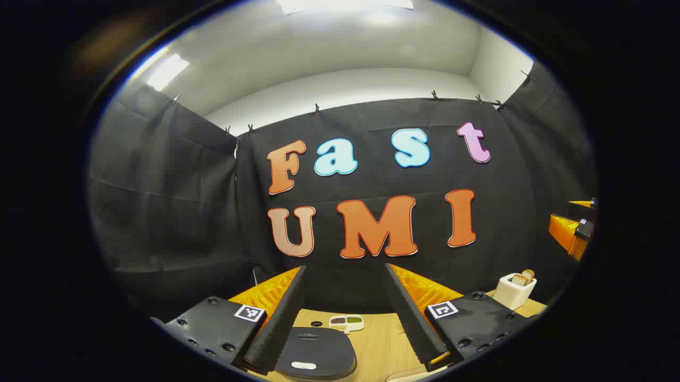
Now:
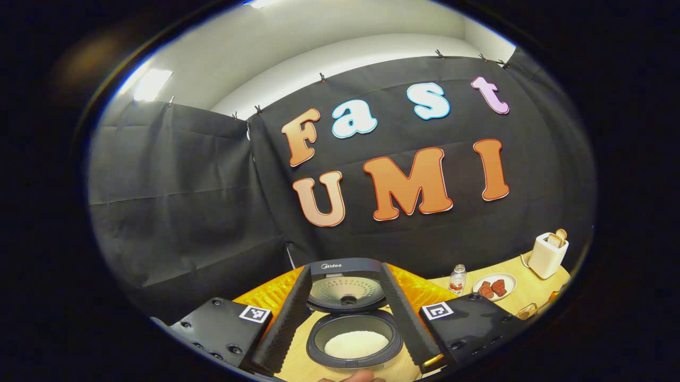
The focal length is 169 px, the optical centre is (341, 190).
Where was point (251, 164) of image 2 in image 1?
[232, 183]
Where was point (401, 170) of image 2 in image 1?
[372, 214]
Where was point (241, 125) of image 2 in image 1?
[231, 141]
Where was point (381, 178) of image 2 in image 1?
[352, 219]
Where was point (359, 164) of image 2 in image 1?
[334, 204]
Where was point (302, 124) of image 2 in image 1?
[287, 154]
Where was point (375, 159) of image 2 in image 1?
[349, 201]
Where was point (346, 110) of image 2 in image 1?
[331, 147]
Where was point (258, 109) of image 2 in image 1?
[250, 128]
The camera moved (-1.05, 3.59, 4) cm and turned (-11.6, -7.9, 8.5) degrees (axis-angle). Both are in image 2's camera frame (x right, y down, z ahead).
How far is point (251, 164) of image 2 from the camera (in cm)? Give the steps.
In image 1: (232, 183)
Lens distortion: too large to triangulate
Depth ≈ 105.3 cm
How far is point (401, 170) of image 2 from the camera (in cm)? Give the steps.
In image 1: (372, 214)
Lens distortion: small
With the camera's turn undone = (372, 214) rotated by (11.6, 7.9, -8.5) degrees = (397, 173)
Parallax in x = 397 - 401 = -4 px, too small to triangulate
Depth ≈ 69.6 cm
